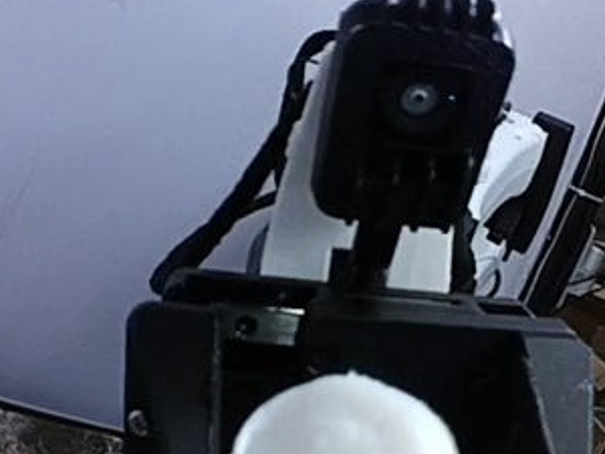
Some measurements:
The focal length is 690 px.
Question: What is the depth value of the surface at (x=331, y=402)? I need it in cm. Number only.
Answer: 6.6

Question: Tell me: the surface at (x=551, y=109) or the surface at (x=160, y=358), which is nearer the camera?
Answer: surface at (x=160, y=358)

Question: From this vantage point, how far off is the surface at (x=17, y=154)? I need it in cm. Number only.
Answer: 59.9

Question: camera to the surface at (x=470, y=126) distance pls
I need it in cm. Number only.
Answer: 14.9

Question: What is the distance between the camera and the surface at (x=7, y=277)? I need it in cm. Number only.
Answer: 63.7

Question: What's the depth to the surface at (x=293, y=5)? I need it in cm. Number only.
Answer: 59.8

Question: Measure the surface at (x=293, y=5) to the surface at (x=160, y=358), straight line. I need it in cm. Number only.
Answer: 50.7

